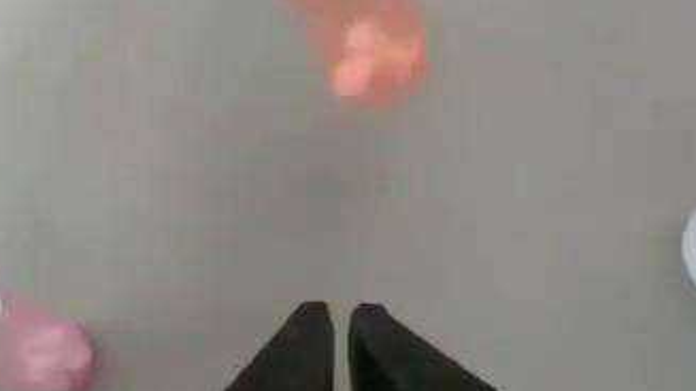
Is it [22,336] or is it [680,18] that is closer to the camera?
[22,336]

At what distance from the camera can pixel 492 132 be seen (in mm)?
216

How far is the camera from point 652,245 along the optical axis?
199 mm

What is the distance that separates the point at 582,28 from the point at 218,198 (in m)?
0.13

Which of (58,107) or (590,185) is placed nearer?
(590,185)

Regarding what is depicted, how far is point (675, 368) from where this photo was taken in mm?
187

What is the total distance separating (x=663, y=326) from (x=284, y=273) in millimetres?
105

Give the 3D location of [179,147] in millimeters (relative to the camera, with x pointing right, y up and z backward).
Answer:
(-57, 16, -227)

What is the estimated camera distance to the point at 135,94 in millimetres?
237

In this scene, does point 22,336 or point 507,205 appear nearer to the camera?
point 22,336

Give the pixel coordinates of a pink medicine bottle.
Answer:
[358, 20]

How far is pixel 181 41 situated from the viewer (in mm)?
243

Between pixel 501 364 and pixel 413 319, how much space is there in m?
0.03

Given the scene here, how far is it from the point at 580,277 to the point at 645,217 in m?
0.03

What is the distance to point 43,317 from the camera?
182 mm

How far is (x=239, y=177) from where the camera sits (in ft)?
0.72

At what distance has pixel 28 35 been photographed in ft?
0.83

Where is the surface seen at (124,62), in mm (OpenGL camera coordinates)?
(-81, 48, -242)
